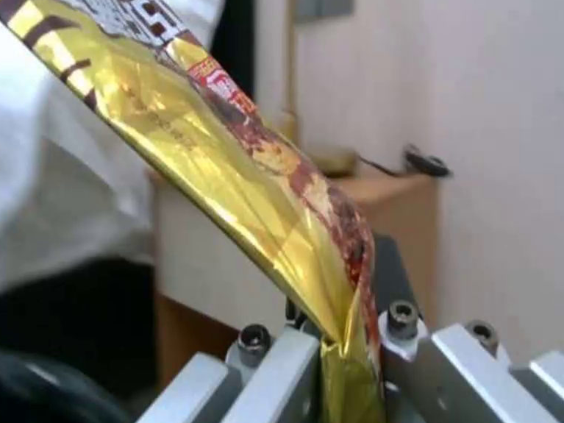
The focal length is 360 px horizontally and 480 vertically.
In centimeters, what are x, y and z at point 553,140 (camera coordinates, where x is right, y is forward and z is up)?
(46.5, 57.6, 9.1)

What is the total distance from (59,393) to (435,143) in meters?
0.673

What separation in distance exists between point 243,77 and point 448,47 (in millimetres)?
505

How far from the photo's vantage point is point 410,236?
528 millimetres

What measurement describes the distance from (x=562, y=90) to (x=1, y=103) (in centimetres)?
79.6

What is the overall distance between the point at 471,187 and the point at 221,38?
63.9 centimetres

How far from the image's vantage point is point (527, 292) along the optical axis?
2.021 feet

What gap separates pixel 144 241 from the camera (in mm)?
618

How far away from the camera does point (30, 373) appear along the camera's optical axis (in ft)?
0.741

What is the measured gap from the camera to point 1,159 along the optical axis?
1.384 feet

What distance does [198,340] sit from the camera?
71.5cm

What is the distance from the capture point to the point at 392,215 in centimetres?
45.7

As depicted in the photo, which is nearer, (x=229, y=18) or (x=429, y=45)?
(x=429, y=45)

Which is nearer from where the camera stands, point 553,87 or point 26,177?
point 26,177

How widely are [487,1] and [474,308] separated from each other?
433mm

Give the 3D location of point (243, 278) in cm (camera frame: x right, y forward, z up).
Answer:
(-5.1, 48.2, -6.8)

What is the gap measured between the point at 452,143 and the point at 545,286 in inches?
10.05

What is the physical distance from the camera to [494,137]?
2.070 feet

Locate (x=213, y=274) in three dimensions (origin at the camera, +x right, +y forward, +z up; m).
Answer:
(-0.096, 0.517, -0.068)

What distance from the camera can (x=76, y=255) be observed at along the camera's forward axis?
569mm

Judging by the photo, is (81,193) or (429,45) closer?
(81,193)

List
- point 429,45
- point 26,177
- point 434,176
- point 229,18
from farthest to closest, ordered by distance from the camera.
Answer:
point 229,18, point 429,45, point 434,176, point 26,177

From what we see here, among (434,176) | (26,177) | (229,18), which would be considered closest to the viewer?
(26,177)
